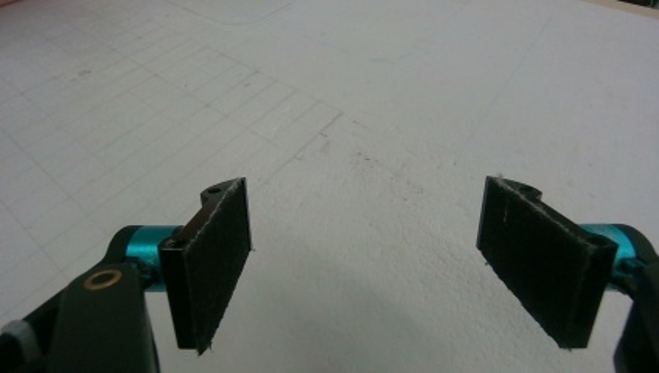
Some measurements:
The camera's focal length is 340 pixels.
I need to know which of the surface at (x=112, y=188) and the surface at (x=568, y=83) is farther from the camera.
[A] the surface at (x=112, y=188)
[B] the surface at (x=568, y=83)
[B]
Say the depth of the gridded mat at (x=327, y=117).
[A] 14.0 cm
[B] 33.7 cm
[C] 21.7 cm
[C]
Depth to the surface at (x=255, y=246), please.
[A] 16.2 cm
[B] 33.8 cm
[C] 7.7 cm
[A]
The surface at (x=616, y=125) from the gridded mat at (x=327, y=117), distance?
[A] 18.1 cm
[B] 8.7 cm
[A]
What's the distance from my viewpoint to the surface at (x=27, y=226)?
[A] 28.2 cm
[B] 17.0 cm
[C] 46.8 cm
[B]
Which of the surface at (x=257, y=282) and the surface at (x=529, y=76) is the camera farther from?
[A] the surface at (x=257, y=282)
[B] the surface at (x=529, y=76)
[B]
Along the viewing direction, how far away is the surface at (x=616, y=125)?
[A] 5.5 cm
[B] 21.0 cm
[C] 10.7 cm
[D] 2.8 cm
[B]
